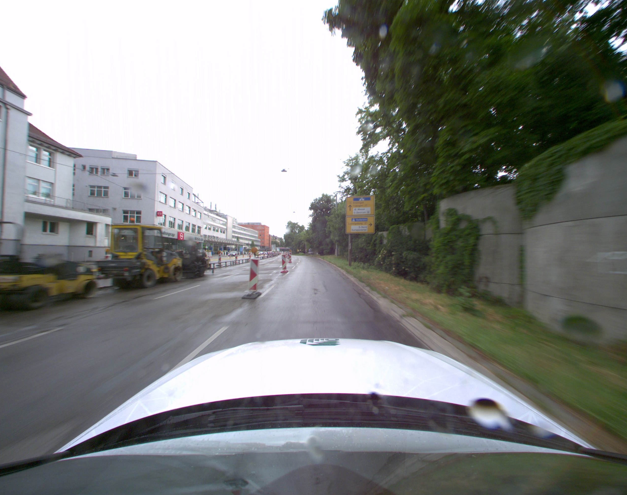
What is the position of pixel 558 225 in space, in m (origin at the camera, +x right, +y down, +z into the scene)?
(4.99, -0.44, 4.81)

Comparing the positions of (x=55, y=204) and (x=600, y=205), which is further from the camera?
(x=55, y=204)

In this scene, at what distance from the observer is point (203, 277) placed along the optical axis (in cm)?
1433

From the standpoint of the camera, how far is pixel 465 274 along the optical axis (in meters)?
8.02

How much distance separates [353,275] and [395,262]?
4.07 metres

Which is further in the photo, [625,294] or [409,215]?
[409,215]

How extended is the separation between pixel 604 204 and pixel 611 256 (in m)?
0.89

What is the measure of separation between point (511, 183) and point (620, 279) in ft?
11.9

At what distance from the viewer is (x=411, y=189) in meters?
11.8

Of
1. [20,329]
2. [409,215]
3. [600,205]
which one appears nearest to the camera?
[600,205]

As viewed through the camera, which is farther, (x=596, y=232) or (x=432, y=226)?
(x=432, y=226)

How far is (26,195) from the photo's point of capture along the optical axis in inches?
861

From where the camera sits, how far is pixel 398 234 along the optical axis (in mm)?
16690

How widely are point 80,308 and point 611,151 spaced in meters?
12.1

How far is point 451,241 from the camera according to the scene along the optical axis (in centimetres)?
883

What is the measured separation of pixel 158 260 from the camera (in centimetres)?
1127

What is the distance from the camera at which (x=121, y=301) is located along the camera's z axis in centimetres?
758

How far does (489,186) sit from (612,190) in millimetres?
3797

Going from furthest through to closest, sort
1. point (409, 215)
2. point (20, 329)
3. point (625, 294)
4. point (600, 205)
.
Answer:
point (409, 215) → point (20, 329) → point (600, 205) → point (625, 294)

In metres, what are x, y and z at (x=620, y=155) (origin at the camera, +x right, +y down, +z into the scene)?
(5.05, -1.50, 3.87)

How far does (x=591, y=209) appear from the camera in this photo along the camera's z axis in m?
4.23

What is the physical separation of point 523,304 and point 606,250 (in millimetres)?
2788

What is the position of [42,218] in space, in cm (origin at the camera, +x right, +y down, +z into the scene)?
(-2756, -297, 2484)
